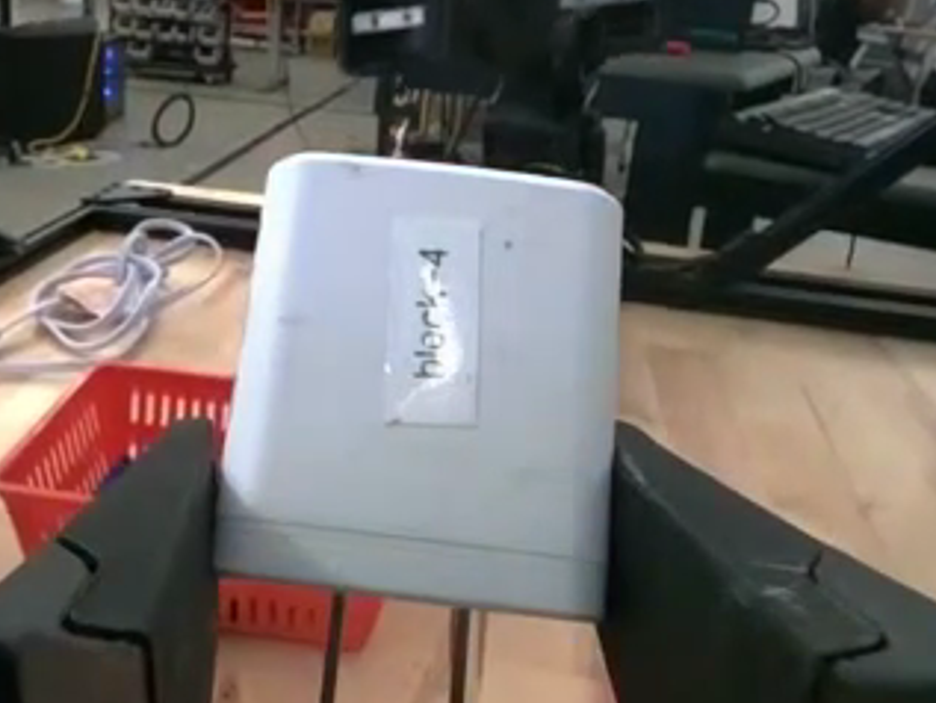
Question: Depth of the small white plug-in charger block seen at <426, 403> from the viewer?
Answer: About 9 cm.

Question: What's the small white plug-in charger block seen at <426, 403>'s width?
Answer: About 4 cm.

